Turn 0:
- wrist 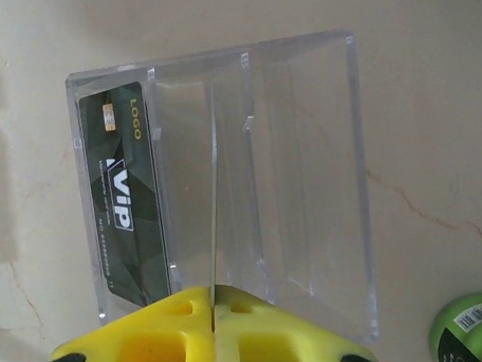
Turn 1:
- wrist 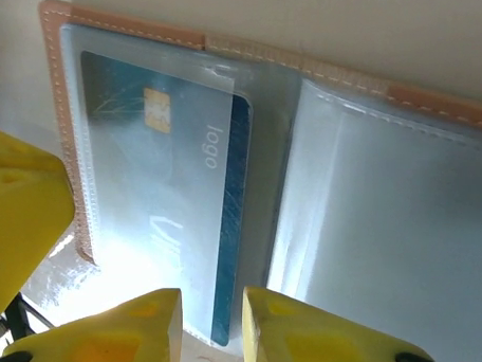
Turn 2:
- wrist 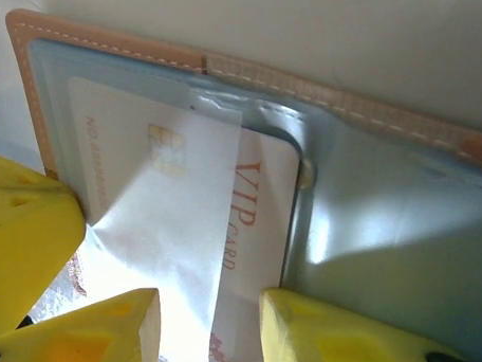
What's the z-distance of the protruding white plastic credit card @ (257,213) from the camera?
roughly 8.1 centimetres
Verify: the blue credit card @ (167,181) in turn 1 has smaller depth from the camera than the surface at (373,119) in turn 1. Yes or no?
no
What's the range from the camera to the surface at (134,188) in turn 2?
roughly 9.8 centimetres
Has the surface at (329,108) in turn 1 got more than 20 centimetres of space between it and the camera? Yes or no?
no
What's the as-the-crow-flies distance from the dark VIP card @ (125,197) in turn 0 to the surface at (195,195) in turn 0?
roughly 3.9 centimetres
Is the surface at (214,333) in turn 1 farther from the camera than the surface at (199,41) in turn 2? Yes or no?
yes
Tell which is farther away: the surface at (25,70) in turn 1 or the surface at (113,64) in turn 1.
the surface at (25,70) in turn 1
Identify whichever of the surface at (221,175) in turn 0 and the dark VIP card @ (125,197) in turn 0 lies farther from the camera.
the surface at (221,175) in turn 0
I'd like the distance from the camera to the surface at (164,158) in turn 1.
roughly 11.1 centimetres
